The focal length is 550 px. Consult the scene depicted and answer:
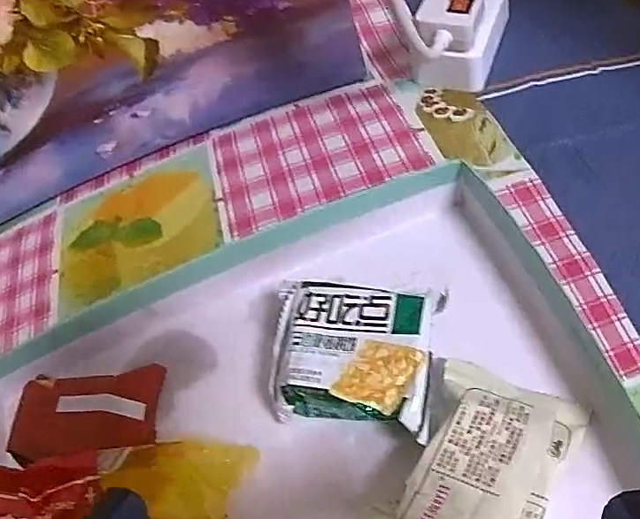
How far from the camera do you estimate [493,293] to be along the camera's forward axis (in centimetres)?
24.4

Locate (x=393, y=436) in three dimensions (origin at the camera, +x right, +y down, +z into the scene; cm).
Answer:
(3.0, 7.3, 21.4)

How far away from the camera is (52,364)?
26.6 centimetres

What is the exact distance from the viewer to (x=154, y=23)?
31.5cm

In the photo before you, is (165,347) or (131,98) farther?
(131,98)

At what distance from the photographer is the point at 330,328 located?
0.221 m

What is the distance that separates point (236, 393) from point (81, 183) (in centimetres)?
22.0

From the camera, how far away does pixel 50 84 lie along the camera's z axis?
1.057 ft

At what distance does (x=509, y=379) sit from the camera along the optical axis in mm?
217

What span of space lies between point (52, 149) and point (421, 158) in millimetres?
251

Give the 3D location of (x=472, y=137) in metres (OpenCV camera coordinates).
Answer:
(0.089, -0.074, 0.311)

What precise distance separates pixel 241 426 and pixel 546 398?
13.4 cm

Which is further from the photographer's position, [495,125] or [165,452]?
[495,125]

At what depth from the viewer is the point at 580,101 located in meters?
0.313

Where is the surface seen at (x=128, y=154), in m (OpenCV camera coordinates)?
(-0.134, -0.076, 0.362)

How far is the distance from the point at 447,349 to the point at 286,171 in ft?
0.499

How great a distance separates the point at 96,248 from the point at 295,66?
173 mm

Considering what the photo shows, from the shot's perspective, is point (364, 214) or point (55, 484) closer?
point (55, 484)

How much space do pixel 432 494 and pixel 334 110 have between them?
0.252 meters

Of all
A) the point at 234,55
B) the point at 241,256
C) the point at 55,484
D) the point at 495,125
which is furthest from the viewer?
the point at 234,55

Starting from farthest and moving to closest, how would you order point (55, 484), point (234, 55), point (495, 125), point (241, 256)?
point (234, 55), point (495, 125), point (241, 256), point (55, 484)

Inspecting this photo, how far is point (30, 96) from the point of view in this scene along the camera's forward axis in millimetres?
323

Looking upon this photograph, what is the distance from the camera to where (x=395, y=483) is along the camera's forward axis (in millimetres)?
203
